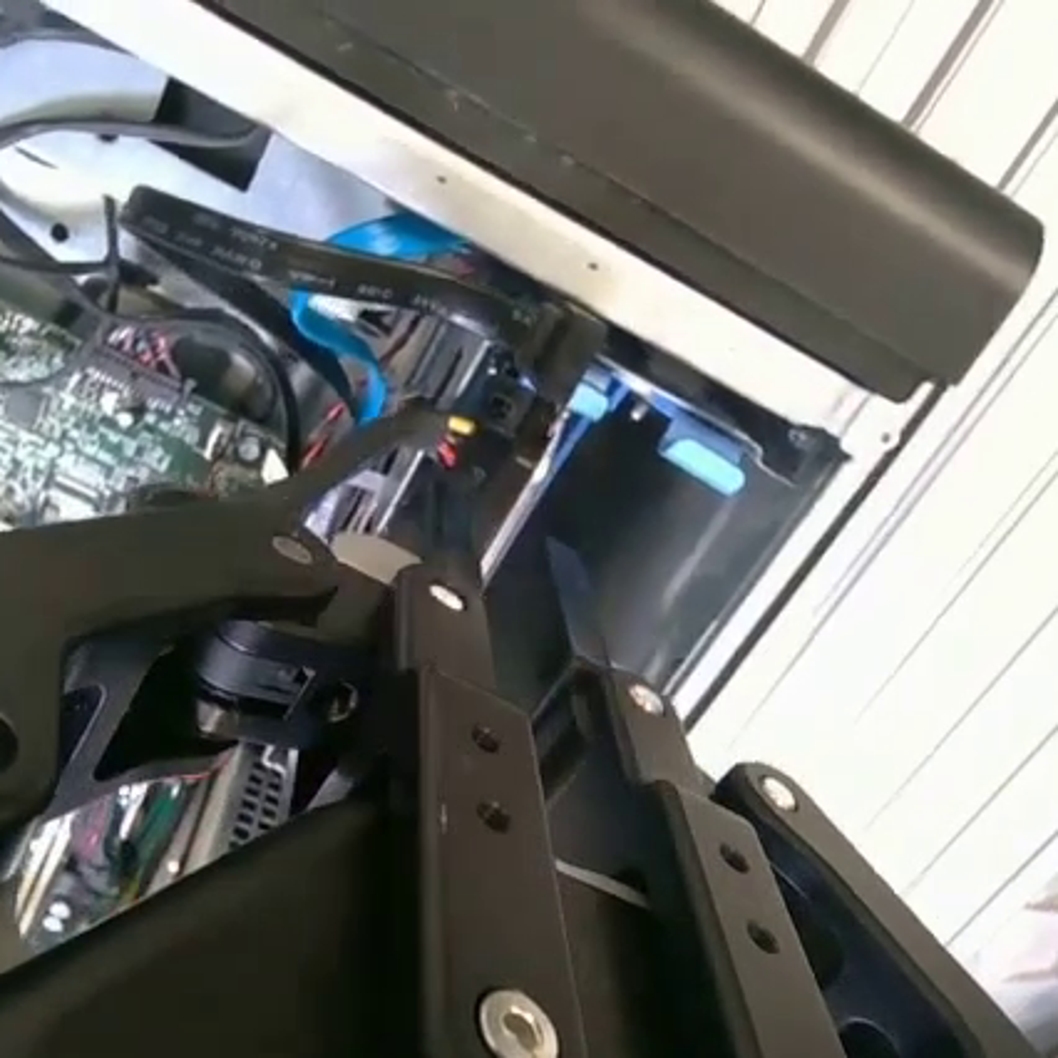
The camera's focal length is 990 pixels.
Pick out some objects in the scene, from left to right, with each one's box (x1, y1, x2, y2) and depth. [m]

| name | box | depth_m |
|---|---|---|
| black cable | [122, 186, 544, 348] | 0.155 |
| black cable | [164, 310, 303, 472] | 0.309 |

